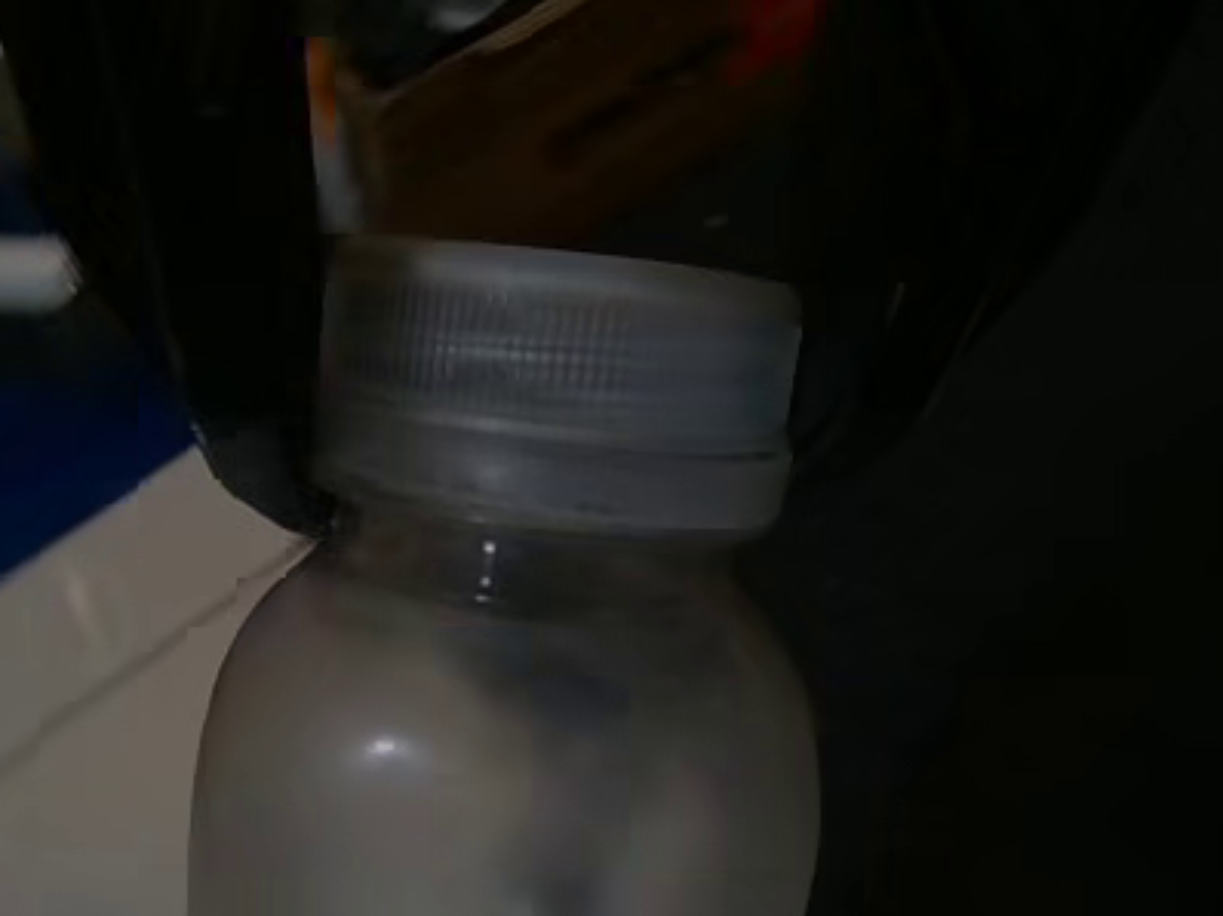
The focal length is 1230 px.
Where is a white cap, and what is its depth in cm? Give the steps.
Pixel: (539, 388)
Edges: (322, 367), (784, 412)
Size in pixels = √((784 - 322)² + (412 - 367)²) = 464 px
Real size ≈ 3.2 cm
Depth = focal length · real size / size in pixels = 1230 · 3.2 / 464 = 8.5 cm
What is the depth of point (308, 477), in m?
0.091
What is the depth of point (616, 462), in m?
0.080
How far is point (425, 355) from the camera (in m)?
0.081
